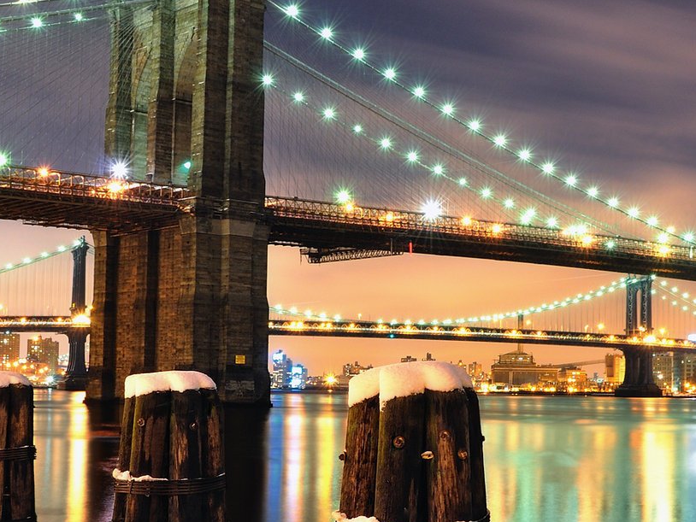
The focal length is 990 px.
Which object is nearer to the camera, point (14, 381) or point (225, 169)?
point (14, 381)

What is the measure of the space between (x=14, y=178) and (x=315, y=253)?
18.4 m

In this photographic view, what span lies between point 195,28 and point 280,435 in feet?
76.7

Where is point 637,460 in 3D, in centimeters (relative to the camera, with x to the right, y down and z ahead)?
(737, 508, 2453)

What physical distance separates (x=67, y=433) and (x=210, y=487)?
2555 cm

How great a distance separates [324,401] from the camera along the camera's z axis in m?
79.8

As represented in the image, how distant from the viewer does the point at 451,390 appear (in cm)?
374

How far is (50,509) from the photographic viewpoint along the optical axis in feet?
45.9

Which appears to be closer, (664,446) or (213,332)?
(664,446)

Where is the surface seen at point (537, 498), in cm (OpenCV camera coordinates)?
(316, 398, 1620)

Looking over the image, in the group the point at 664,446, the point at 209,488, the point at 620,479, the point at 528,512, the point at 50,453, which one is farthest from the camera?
the point at 664,446

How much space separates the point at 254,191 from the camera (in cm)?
4478

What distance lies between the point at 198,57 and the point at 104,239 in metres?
9.88

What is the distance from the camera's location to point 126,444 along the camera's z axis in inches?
224

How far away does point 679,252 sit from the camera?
225ft

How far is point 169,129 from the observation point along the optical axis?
4834 centimetres

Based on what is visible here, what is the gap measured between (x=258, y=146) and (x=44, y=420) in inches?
593

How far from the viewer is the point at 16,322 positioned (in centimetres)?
7778

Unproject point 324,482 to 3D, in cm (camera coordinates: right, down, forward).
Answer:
(-42, 398, 1776)

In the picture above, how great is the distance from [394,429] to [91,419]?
35.5 metres

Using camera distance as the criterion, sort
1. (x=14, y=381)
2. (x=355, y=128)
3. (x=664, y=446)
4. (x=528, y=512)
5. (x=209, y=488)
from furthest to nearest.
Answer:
(x=355, y=128) > (x=664, y=446) > (x=528, y=512) > (x=14, y=381) > (x=209, y=488)

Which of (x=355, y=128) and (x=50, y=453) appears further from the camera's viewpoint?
(x=355, y=128)

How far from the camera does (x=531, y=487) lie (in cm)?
1791
